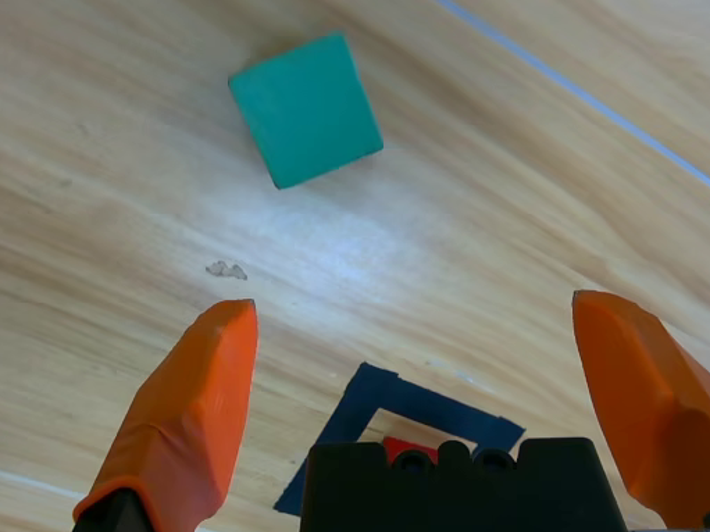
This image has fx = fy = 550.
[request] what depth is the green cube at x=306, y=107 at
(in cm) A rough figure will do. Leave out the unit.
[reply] 18
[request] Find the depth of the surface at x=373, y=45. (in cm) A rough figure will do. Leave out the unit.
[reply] 21
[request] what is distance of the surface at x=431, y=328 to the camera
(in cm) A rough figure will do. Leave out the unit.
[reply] 26
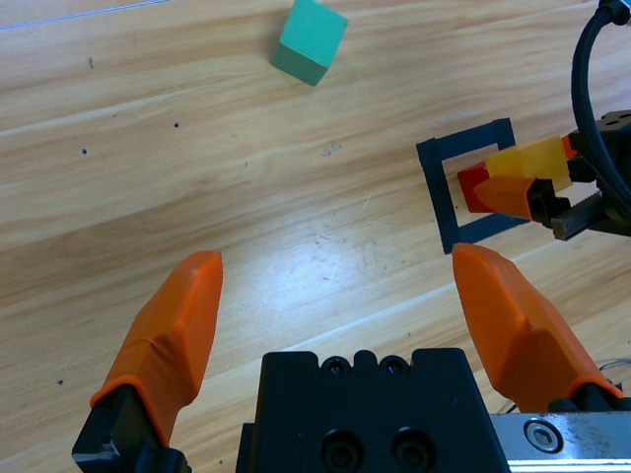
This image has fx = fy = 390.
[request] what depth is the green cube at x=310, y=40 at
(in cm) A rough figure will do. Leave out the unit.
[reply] 27
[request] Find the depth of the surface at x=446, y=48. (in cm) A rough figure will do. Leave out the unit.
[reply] 34
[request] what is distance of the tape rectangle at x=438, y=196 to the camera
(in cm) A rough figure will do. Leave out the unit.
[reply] 35
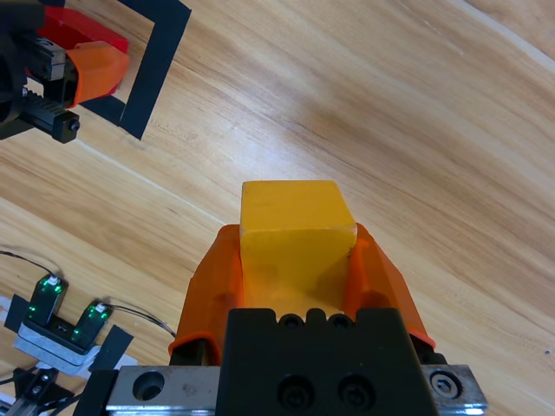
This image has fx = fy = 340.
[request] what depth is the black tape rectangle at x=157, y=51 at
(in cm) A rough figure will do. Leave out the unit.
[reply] 24
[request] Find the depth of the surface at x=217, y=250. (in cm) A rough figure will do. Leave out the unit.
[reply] 12
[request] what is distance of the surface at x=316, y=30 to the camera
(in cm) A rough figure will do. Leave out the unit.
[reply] 22
